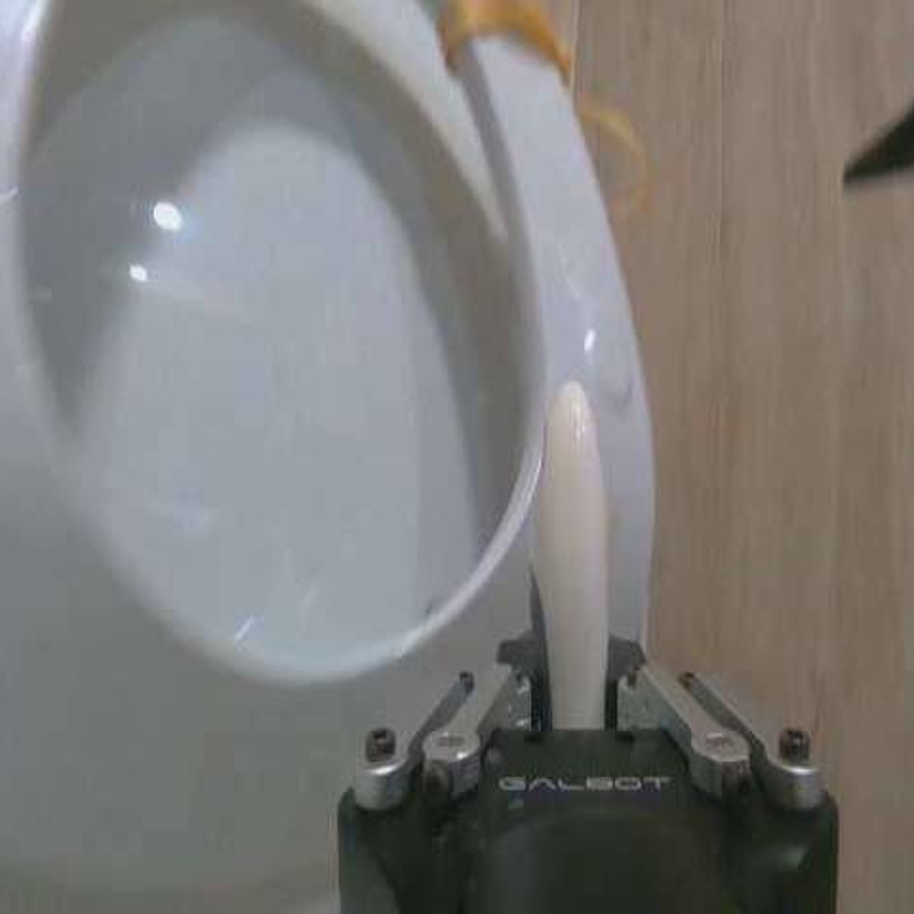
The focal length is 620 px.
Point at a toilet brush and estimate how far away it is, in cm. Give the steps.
Pixel: (572, 534)
Opposite edges: (534, 556), (608, 556)
Span in pixels = 608 - 534 = 74 px
True span ≈ 2.1 cm
Depth = focal length * true span / span in pixels = 620 * 2.1 / 74 = 17.6 cm
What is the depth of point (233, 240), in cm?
31.4
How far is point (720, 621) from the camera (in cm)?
64.3
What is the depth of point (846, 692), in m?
0.55
